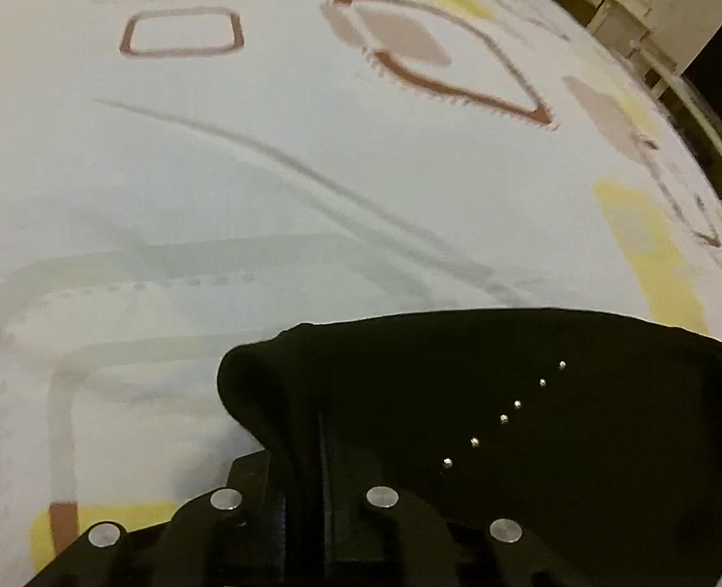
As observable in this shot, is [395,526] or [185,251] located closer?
[395,526]

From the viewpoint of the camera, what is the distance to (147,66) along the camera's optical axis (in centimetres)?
23.6

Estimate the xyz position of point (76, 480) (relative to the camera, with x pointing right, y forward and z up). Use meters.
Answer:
(-0.115, 0.117, -0.076)

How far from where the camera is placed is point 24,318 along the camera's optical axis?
136mm

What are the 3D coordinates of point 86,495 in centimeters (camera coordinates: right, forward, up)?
(-10.9, 11.6, -8.2)

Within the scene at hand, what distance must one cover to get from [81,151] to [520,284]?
0.952 ft

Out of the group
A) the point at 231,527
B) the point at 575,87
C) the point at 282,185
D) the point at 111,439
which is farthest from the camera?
the point at 575,87

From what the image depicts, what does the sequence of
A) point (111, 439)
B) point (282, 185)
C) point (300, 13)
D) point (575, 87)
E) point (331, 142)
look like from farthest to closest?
point (575, 87) > point (300, 13) > point (331, 142) > point (282, 185) > point (111, 439)

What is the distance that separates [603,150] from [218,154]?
47.5 centimetres

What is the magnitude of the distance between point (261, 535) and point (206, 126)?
0.23 metres

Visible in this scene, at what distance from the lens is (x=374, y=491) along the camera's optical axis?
0.07 meters

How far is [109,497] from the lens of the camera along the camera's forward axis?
120 mm

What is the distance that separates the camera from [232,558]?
0.06 m

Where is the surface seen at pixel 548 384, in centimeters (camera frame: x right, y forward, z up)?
(9.2, 17.4, -4.2)

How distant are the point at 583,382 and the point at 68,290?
26.6cm

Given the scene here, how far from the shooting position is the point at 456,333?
0.15m

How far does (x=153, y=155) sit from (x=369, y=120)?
0.15 m

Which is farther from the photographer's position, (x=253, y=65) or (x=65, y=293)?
(x=253, y=65)

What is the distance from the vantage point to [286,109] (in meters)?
0.25

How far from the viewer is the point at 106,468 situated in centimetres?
12.5

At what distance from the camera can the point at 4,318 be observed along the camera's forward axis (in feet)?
0.43

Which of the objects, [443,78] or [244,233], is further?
[443,78]

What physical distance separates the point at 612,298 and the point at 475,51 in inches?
13.52
